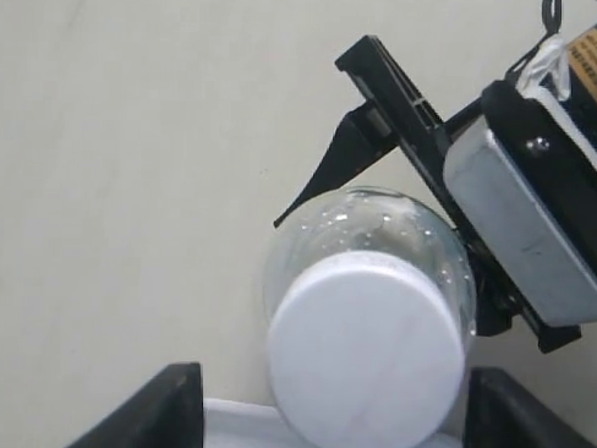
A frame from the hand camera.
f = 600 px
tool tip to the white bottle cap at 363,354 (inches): 0.5
